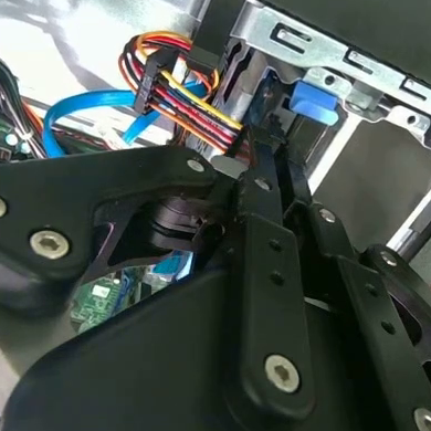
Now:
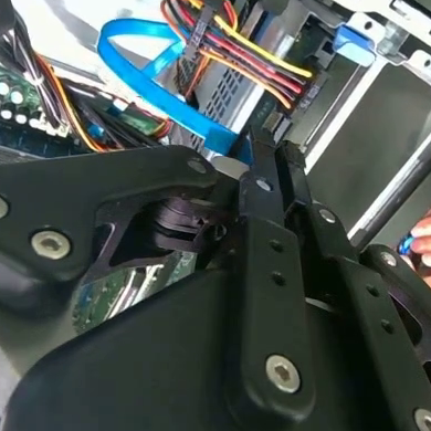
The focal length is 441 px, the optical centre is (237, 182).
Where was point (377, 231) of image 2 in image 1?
hidden
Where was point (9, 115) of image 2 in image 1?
hidden
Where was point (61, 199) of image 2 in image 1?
on the gripper
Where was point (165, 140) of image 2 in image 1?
hidden
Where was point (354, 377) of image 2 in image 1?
on the gripper
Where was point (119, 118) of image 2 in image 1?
hidden
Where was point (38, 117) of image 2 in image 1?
hidden
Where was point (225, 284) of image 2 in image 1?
on the gripper
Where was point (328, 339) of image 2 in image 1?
on the gripper
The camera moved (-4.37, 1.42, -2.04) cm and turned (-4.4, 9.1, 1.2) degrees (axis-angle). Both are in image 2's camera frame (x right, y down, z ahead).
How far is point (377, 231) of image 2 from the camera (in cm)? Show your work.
Same point in image 1: hidden, so can't triangulate
Depth ≈ 22.0 cm
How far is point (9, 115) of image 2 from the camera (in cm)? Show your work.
Same point in image 1: hidden, so can't triangulate
Depth ≈ 28.9 cm
